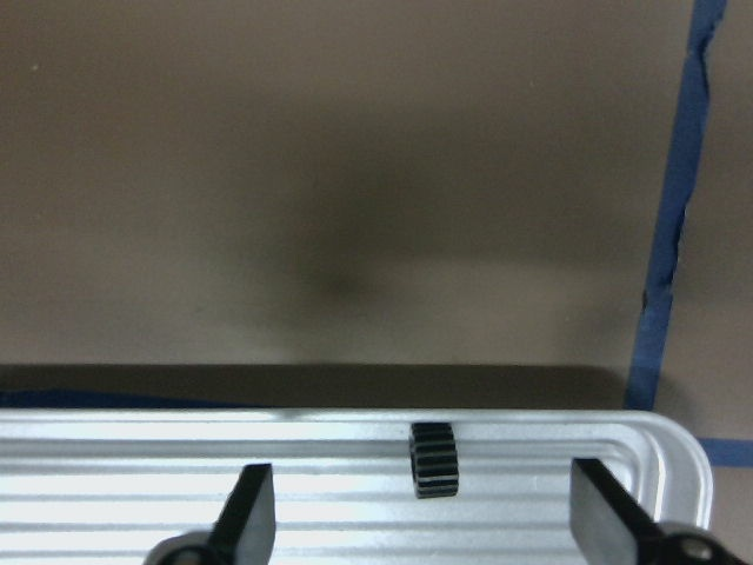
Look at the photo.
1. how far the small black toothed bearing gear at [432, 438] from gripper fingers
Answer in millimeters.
13 millimeters
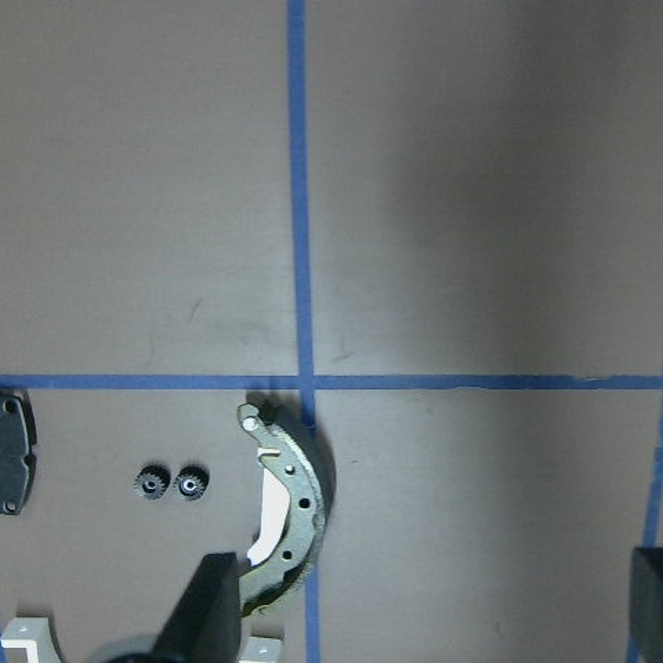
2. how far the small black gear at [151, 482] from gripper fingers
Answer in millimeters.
336 millimeters
